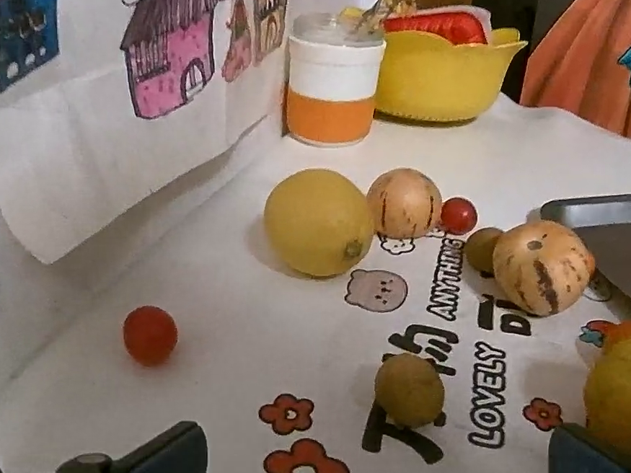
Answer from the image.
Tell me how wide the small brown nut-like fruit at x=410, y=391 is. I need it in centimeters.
~2.7cm
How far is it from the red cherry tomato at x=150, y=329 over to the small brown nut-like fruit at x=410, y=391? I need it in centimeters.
~11.0cm
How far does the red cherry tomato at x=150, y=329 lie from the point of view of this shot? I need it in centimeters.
~20.8cm
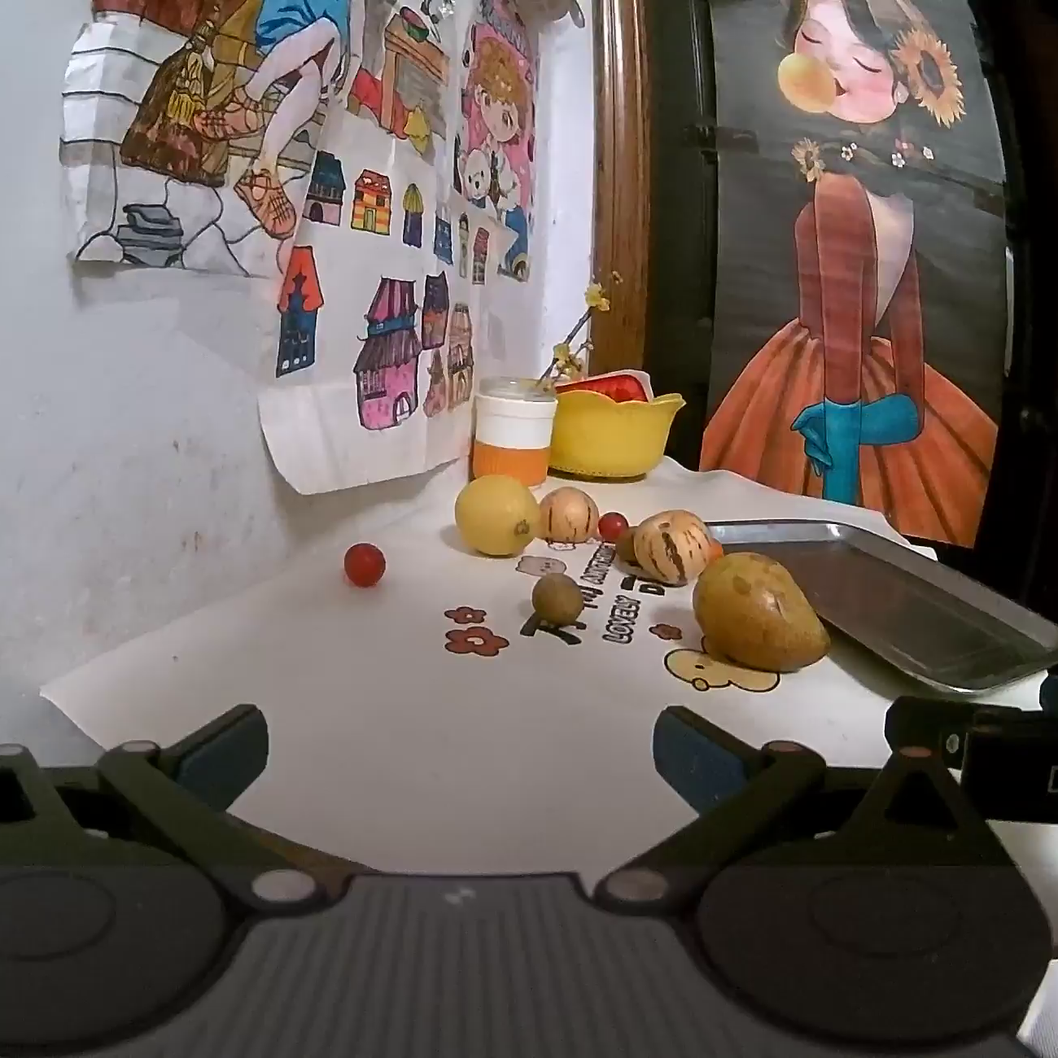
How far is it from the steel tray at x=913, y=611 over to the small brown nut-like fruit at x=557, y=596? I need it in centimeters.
~27.1cm
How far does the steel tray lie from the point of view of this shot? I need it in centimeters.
~33.5cm
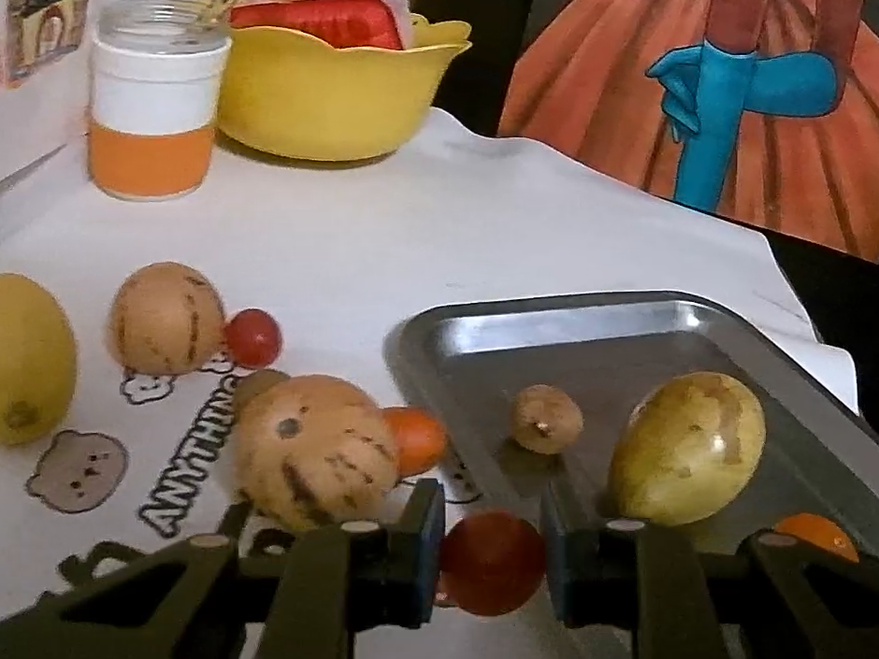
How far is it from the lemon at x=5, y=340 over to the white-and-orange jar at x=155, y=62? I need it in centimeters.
~20.4cm
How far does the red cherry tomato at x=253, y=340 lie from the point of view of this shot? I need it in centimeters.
~26.4cm
